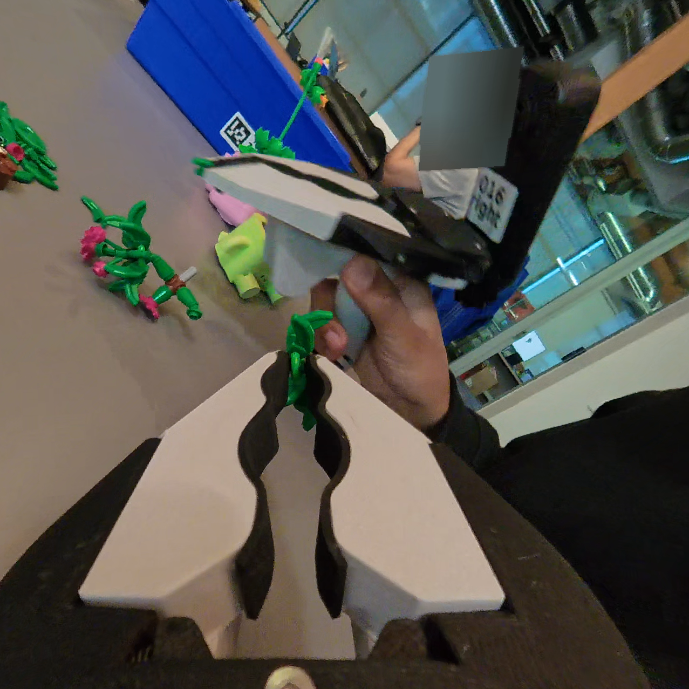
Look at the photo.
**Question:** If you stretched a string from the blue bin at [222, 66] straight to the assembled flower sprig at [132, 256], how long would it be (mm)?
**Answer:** 365

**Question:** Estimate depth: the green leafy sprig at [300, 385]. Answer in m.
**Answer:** 0.126

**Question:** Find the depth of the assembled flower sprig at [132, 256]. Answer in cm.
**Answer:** 19.4

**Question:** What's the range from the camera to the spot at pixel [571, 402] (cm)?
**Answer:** 307.6

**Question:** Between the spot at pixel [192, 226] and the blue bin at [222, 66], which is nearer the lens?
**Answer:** spot at pixel [192, 226]

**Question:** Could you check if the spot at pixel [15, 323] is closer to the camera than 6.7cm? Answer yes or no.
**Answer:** No

